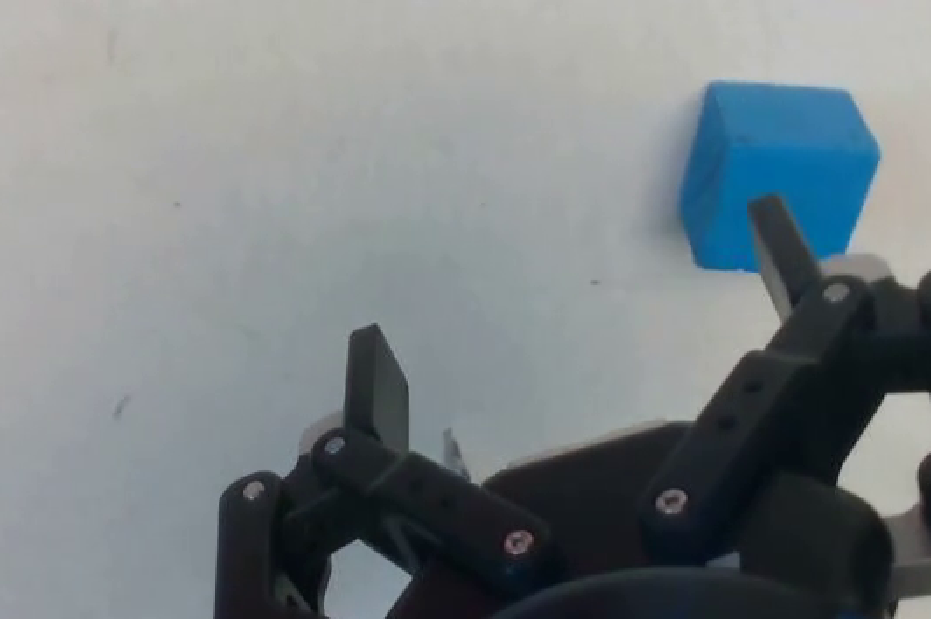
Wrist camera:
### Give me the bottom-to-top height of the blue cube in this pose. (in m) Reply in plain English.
The blue cube rises 0.054 m from the table.

